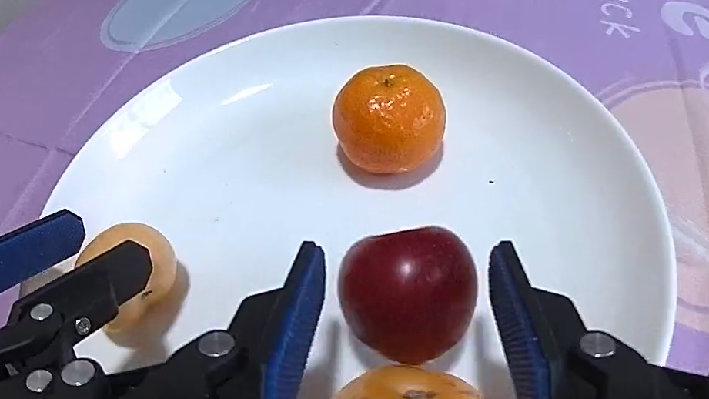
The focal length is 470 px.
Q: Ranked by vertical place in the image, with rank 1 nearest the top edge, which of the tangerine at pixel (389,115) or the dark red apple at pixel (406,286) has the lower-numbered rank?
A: The tangerine
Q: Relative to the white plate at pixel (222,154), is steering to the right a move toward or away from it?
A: Away from
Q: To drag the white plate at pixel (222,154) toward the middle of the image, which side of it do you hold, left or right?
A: Right
